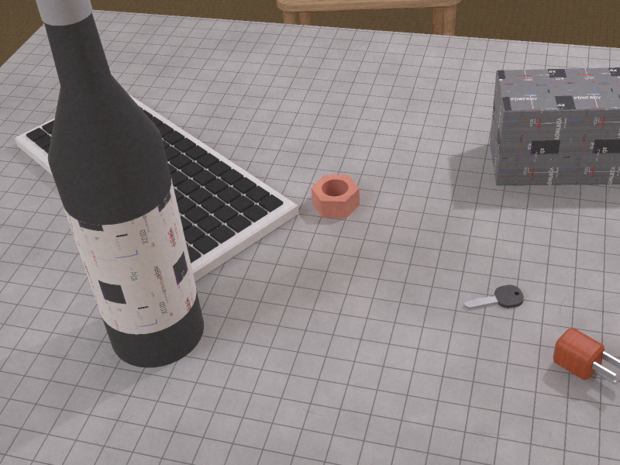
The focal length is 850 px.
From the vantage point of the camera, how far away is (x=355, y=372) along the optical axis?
0.645m

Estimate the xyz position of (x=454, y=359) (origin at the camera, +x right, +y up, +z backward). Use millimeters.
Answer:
(111, -98, -647)

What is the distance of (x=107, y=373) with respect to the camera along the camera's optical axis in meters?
0.661

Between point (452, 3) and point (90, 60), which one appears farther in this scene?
point (452, 3)

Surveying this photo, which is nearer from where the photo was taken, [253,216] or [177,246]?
[177,246]

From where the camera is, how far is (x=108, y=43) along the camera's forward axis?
104.9 centimetres

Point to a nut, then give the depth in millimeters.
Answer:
(335, 196), 769 millimeters

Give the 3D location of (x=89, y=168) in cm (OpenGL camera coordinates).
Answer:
(-13.9, 4.0, -53.4)

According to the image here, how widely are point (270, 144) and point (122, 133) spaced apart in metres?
0.345

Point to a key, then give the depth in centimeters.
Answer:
(500, 297), 68.6 centimeters

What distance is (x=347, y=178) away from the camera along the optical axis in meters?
0.787

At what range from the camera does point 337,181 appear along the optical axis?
0.789 metres

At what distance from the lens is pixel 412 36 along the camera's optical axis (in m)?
1.011

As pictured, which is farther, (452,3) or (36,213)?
(452,3)

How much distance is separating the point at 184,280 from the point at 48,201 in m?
0.262

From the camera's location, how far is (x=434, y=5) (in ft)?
6.433

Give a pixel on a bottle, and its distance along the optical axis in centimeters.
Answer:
(118, 198), 54.9 centimeters

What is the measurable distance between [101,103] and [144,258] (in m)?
0.118

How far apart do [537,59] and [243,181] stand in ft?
1.263

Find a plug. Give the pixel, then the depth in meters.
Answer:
[583, 356], 0.610 meters

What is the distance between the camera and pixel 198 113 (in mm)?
921
